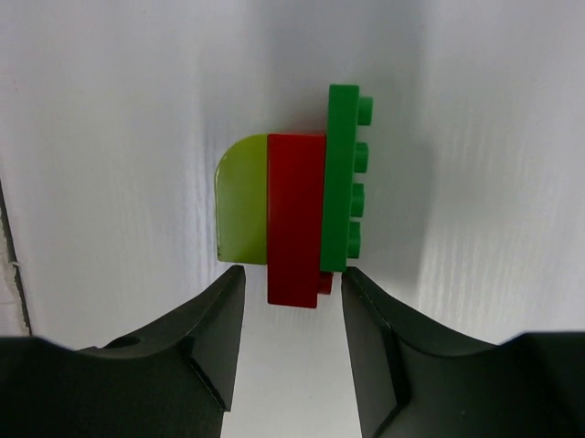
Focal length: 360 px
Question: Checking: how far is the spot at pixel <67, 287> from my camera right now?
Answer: Depth: 0.186 m.

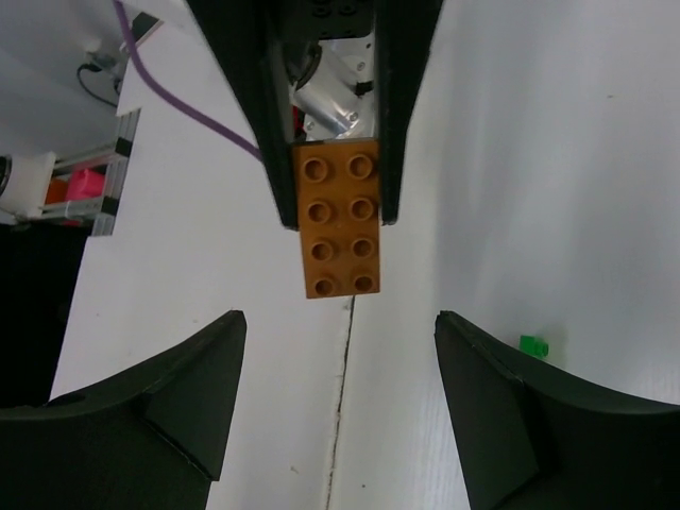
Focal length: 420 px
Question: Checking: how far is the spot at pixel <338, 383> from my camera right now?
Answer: Depth: 0.395 m.

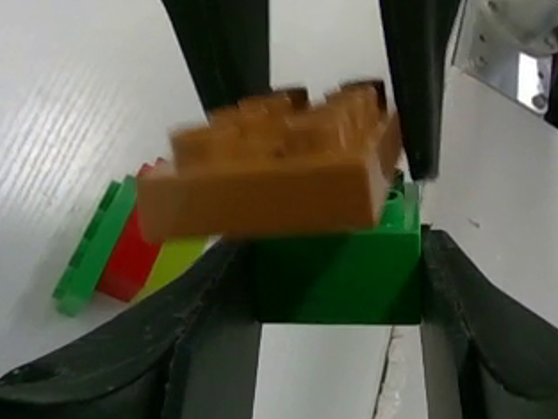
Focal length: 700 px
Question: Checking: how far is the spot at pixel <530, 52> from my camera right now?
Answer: Depth: 0.550 m.

